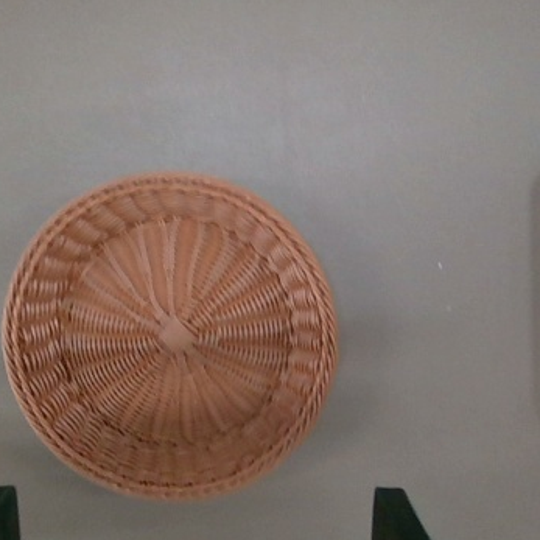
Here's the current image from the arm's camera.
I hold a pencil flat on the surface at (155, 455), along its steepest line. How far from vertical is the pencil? 35°
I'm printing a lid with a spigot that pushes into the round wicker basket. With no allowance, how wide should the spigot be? 27.4 centimeters
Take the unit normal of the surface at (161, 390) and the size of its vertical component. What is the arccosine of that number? 2°
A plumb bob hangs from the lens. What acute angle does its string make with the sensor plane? 84°
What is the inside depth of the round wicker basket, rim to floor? 4.3 centimeters
